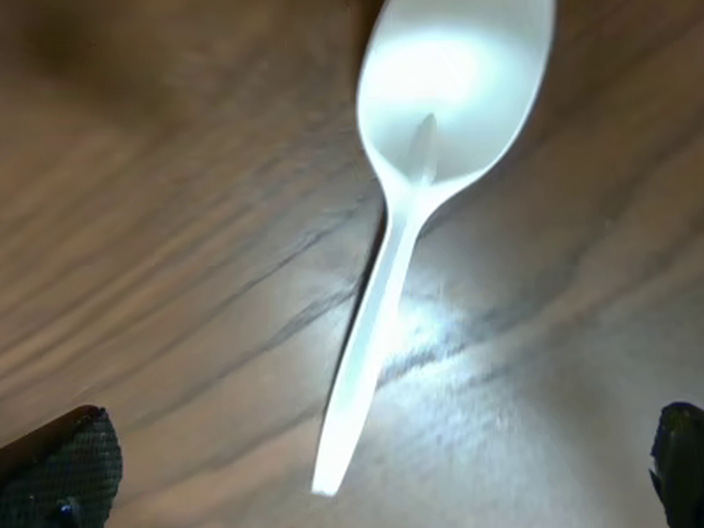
Need to know the nearer one: the spot at pixel (53, 405) or the spot at pixel (43, 506). Answer in a sentence.

Between the spot at pixel (53, 405) and the spot at pixel (43, 506), the one closer to the camera is the spot at pixel (43, 506).

Need to know the nearer one: the spot at pixel (215, 324) or the spot at pixel (44, 520). Answer in a sentence.

Between the spot at pixel (215, 324) and the spot at pixel (44, 520), the one closer to the camera is the spot at pixel (44, 520).

Need to know the nearer one: the spot at pixel (340, 66) or the spot at pixel (182, 322). Answer in a sentence.

Between the spot at pixel (340, 66) and the spot at pixel (182, 322), the one closer to the camera is the spot at pixel (340, 66).

Along the viewing direction, how far away is the spot at pixel (263, 340)? Answer in a sentence.

Relative to the camera, the spot at pixel (263, 340) sits at a depth of 15.9 cm.

How far apart, point to point, are the spot at pixel (53, 405) and the spot at pixel (340, 66)? Answer in a sentence.

The spot at pixel (53, 405) and the spot at pixel (340, 66) sit about 12.7 cm from each other.

